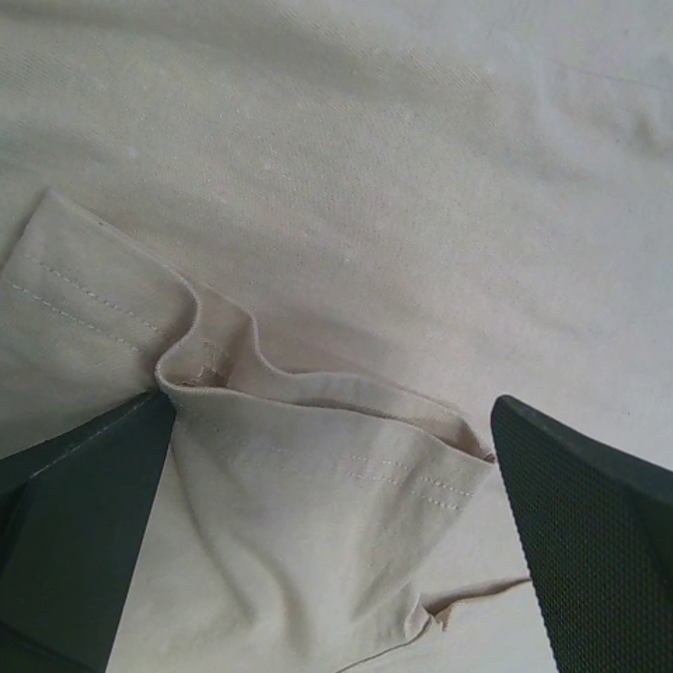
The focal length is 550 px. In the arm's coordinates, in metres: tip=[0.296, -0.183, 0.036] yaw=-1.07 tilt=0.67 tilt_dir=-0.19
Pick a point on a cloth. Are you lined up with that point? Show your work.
Cloth: pixel (461, 204)
Going straight down, the gripper lands at: (293, 375)
Offset right in the image ≈ 0.056 m
Offset up in the image ≈ 0.048 m
Image right, in the arm's axes = (cos(yaw), sin(yaw)) = (cos(-1.07), sin(-1.07)) = (0.480, -0.877)
Image up, in the arm's axes = (-sin(yaw), cos(yaw)) = (0.877, 0.480)
Move = offset right * image right + offset up * image up = 0.056 * (0.480, -0.877) + 0.048 * (0.877, 0.480) = (0.069, -0.026) m
Target = tip + move = (0.296, -0.183) + (0.069, -0.026) = (0.365, -0.209) m
Distance to move = sqrt(0.069^2 + (-0.026)^2) = 0.074 m
Lined up (within 0.02 m)? 0.074 >= 0.02, so no
